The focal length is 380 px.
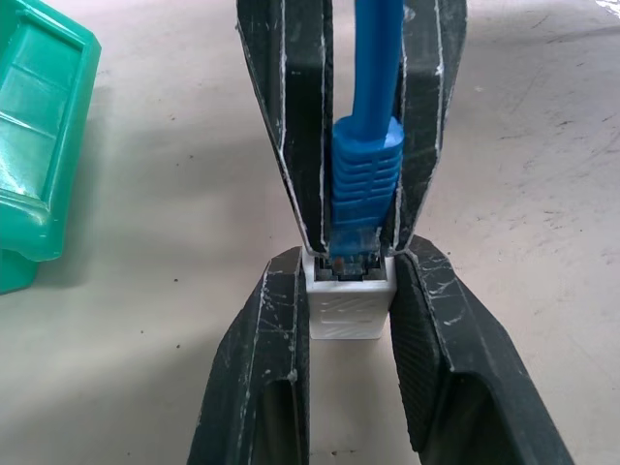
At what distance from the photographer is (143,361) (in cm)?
10.1

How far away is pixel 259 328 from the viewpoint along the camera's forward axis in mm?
64

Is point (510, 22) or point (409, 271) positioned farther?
point (510, 22)

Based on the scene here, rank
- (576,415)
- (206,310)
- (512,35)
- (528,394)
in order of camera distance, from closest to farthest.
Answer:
(528,394) < (576,415) < (206,310) < (512,35)

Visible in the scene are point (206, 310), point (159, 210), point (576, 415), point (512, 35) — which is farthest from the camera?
point (512, 35)

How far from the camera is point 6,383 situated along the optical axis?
100mm

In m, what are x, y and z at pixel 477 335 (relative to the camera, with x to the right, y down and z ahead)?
(0.027, 0.016, 0.060)

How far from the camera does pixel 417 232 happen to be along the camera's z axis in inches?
4.64

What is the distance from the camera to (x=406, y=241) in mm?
66

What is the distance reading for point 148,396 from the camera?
0.095 meters

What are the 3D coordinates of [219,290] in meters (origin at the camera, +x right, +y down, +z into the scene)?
(-0.026, 0.016, 0.111)

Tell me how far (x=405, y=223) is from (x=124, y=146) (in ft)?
0.433

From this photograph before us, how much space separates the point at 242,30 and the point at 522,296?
0.094m

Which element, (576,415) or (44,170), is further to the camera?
(44,170)

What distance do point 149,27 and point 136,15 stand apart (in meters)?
0.020

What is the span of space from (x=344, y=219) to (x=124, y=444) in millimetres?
75

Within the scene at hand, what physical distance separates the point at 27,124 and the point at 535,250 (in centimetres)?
16.1

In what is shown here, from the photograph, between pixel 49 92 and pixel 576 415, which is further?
pixel 49 92

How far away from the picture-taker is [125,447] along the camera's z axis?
0.291 ft

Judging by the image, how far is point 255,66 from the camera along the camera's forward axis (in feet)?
0.205

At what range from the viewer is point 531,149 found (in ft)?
0.440

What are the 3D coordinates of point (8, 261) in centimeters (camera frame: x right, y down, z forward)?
(-9.0, 0.8, 11.3)

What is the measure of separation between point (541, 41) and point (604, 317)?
0.448 feet
